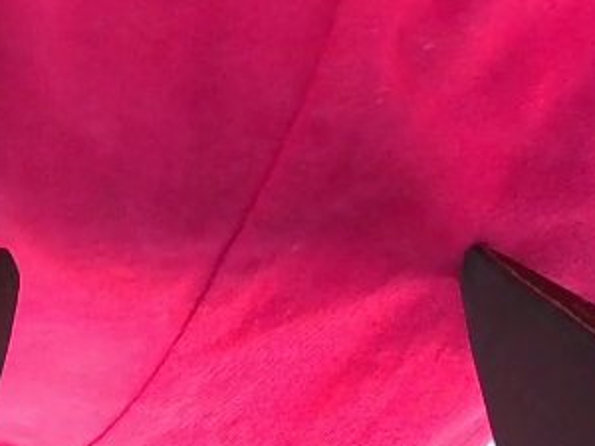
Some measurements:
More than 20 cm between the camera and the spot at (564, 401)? nope
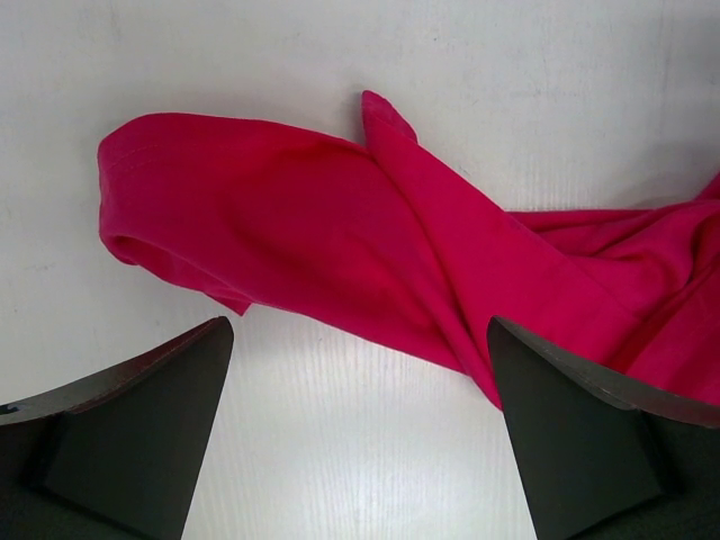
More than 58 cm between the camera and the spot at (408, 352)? nope
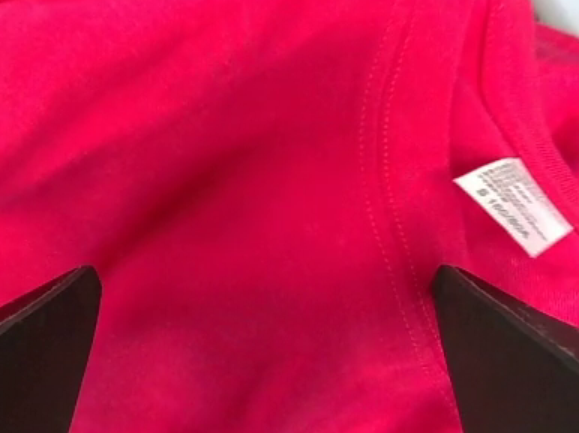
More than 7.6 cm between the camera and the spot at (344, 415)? yep
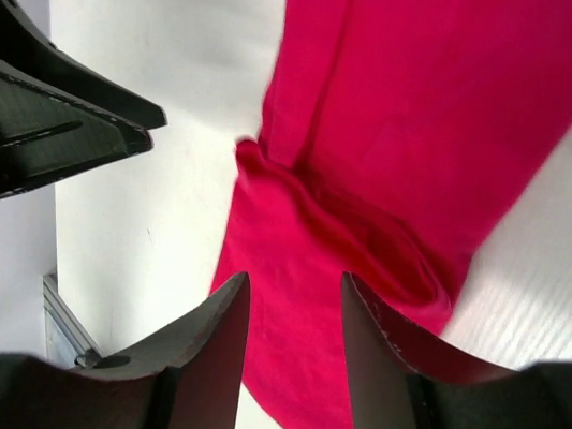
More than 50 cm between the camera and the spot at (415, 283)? nope
